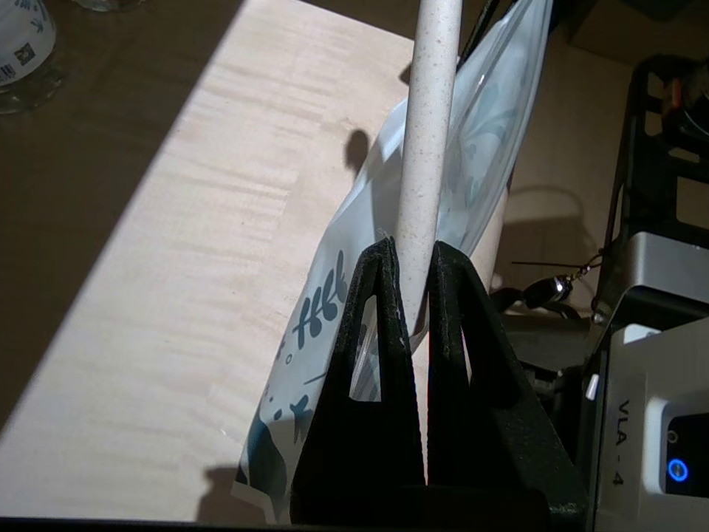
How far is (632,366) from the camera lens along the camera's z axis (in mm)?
356

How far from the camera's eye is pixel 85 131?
276 millimetres

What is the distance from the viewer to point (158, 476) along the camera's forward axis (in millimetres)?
219

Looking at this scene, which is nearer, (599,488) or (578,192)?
(599,488)

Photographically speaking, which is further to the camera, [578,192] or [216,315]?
[578,192]

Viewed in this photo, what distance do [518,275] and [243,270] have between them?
3.259ft

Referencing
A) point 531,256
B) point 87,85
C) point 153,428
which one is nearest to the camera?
point 153,428

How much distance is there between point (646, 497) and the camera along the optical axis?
300 mm

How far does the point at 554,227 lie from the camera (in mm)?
1208

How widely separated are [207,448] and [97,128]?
0.19 m

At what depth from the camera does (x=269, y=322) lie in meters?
0.25

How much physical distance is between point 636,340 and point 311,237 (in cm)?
26.8

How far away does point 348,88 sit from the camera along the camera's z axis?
309 mm

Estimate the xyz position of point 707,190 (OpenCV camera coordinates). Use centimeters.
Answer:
(33.5, -7.2, 44.3)

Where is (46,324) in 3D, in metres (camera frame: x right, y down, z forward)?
(-0.149, 0.028, 0.237)

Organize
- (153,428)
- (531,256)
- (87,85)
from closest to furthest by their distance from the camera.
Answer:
(153,428)
(87,85)
(531,256)

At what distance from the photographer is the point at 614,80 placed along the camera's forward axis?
1.39 meters

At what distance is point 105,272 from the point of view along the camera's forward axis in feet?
0.82

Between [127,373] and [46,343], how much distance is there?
0.135ft

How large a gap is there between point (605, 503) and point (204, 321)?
31.0 centimetres

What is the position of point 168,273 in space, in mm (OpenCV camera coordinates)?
(-96, 4, 253)
